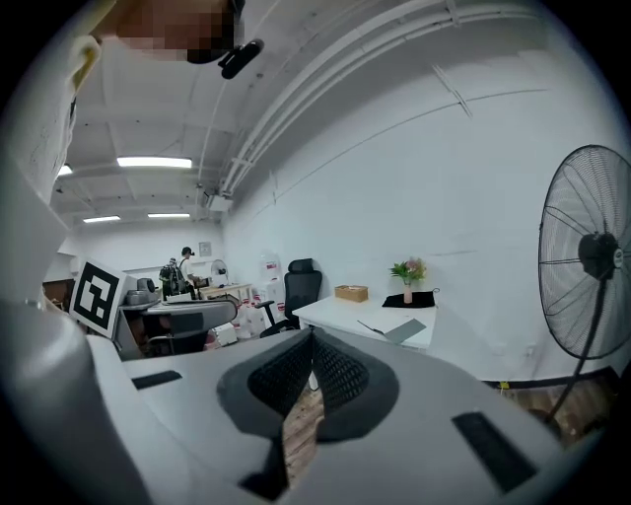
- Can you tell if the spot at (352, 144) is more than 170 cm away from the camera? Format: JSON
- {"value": false}
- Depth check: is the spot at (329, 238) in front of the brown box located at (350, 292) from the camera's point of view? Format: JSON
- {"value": false}
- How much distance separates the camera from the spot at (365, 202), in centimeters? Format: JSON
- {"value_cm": 119.1}
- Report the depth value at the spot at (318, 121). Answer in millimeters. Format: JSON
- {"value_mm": 1450}
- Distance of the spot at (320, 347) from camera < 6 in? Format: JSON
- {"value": true}
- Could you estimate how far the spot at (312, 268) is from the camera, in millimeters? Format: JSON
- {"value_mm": 1643}
